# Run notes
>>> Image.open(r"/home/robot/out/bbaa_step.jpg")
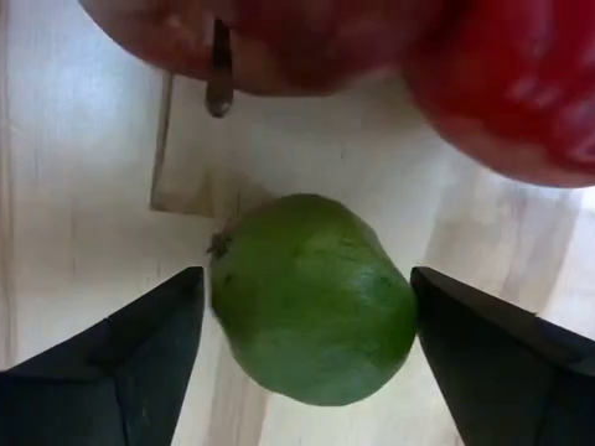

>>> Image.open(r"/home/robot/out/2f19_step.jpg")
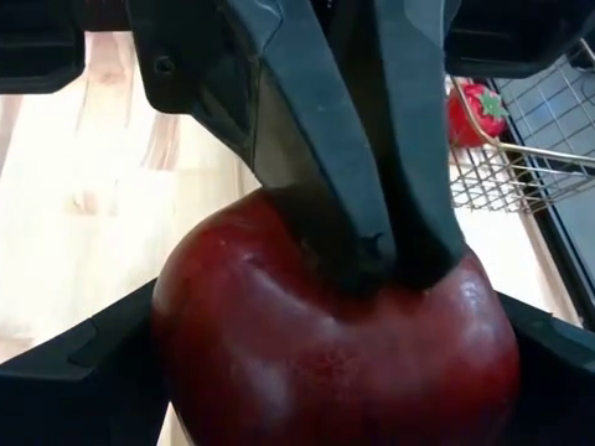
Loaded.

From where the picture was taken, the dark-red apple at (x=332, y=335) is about 61 millimeters away.
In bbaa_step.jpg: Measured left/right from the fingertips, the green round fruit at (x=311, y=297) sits 4 millimeters to the left.
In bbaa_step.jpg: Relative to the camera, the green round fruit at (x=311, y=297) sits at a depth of 83 millimeters.
